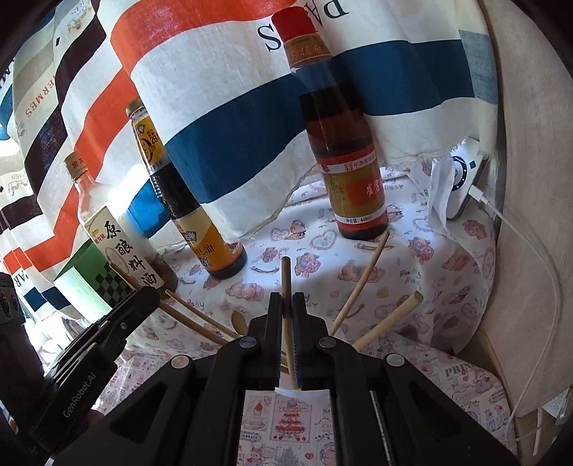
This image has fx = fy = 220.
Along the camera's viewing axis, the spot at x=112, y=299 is 9.9 inches out.
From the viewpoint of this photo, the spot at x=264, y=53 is 6.1 inches away.
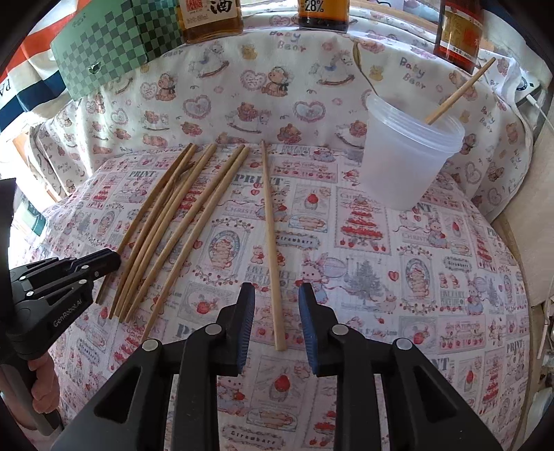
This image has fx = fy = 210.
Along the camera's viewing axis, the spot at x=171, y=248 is 7.1 inches out.
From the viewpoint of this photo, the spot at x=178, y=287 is 6.4 inches away.
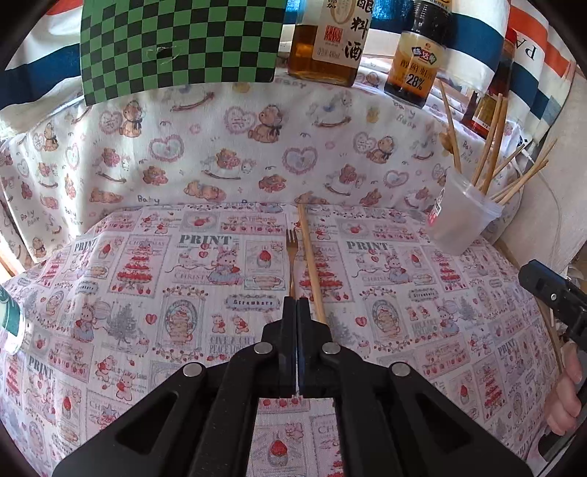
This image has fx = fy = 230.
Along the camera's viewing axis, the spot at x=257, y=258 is 8.2 inches out.
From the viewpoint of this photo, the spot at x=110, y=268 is 6.7 inches away.
